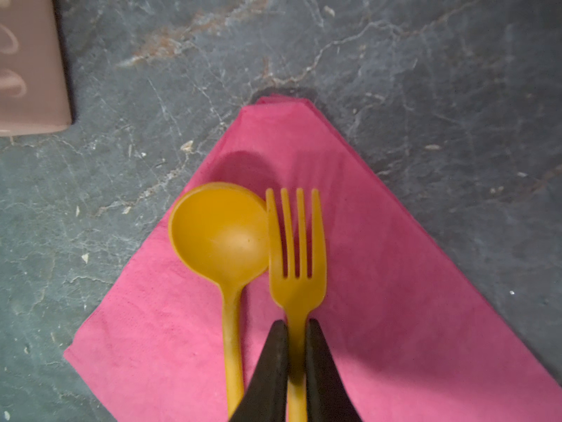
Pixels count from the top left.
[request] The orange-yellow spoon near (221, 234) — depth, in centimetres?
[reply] 10 centimetres
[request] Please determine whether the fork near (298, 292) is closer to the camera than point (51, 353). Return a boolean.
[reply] true
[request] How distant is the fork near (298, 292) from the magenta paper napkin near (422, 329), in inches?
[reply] 2 inches
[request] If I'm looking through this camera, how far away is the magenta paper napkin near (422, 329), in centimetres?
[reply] 9 centimetres
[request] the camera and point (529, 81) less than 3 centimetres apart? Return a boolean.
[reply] false
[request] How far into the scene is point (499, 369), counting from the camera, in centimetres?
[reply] 8 centimetres
